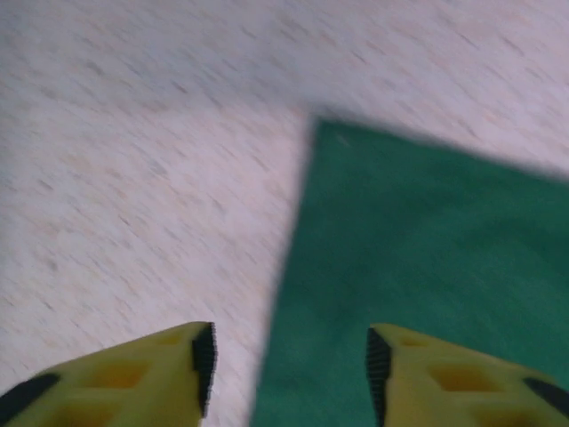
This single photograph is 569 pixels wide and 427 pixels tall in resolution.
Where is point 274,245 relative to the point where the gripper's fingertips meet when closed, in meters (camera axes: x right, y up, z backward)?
(-0.007, 0.018, -0.087)

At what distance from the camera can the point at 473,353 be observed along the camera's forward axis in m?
0.071

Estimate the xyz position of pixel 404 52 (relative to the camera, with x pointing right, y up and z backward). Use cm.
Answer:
(6.0, 8.1, -17.3)

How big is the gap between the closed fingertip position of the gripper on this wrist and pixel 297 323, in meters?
0.091

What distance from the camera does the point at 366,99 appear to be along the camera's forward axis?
0.574 feet

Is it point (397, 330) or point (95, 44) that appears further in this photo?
point (95, 44)

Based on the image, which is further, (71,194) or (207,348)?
(71,194)

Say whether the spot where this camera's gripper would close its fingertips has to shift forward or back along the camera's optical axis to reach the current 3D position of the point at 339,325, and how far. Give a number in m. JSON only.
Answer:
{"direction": "forward", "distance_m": 0.087}

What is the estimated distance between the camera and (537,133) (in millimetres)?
174

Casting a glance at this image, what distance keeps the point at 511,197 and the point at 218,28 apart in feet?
0.566

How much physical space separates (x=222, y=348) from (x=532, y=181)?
0.182 metres

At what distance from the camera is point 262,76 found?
0.175 m

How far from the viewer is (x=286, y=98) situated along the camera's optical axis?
0.175m

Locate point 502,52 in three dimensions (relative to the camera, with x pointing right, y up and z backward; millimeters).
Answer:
(110, 81, -172)

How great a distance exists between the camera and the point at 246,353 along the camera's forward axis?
0.183m

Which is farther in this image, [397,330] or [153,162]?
[153,162]

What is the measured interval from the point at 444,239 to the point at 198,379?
0.143 metres

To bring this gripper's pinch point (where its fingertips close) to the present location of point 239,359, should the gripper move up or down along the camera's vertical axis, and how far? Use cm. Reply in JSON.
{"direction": "down", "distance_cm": 4.4}

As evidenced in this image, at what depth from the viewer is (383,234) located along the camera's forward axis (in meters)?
0.178

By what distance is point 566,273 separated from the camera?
0.578 feet

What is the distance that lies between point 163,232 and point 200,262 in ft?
0.082

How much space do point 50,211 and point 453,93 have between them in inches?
8.56

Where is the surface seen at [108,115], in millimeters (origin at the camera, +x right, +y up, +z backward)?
(-90, 50, -177)

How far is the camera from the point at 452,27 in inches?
6.77

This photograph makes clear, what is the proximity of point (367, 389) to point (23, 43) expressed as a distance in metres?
0.253
